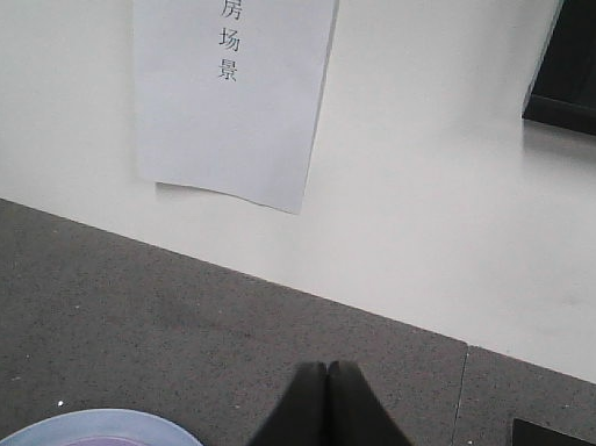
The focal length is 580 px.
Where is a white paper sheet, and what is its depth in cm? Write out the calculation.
Position in the image: (230, 70)
Edge pixels: (136, 106), (318, 106)
Span in pixels = 318 - 136 = 182 px
True span ≈ 21.3 cm
Distance from the camera = focal length · true span / span in pixels = 580 · 21.3 / 182 = 67.9 cm
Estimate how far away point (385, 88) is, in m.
0.599
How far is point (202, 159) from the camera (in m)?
0.699
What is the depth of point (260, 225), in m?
0.739
